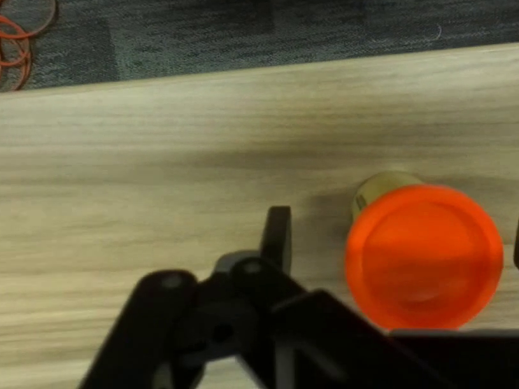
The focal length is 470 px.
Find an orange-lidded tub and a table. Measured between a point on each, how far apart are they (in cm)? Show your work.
Orange-lidded tub: pixel (425, 255), depth ≈ 15.4 cm
Table: pixel (99, 184), depth ≈ 19.6 cm
Difference across the image ≈ 12.9 cm
Depth difference = 19.6 - 15.4 = 4.2 cm
Total distance = sqrt(difference across the image^2 + depth difference^2) = sqrt(12.9^2 + 4.2^2) = 13.6 cm
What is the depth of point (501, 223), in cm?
20.7
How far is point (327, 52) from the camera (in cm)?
124.7
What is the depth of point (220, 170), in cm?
19.7
